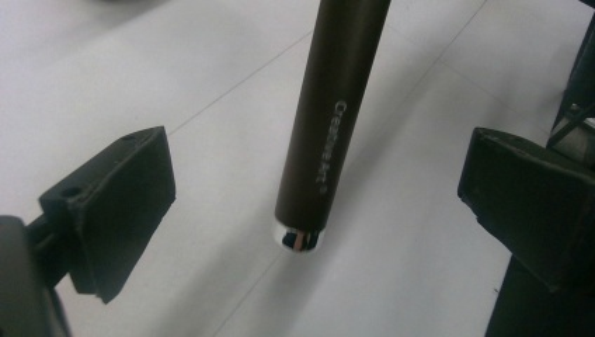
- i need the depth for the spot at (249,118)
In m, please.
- 0.193 m
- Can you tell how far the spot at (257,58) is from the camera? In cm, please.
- 21.9 cm
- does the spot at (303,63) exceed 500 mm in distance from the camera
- No
